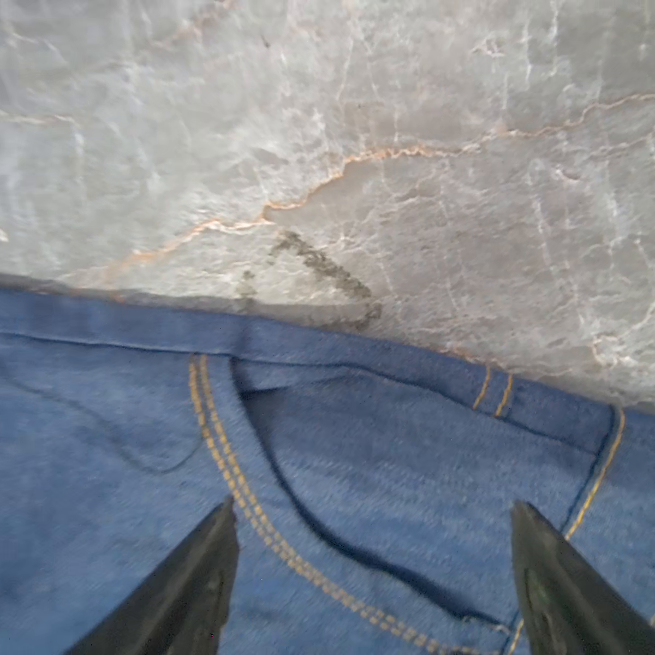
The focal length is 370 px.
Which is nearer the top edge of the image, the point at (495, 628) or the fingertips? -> the fingertips
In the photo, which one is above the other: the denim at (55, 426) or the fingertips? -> the denim at (55, 426)
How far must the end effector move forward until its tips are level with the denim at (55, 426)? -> 4.3 cm
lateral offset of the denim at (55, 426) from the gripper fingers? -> 11.4 cm to the left
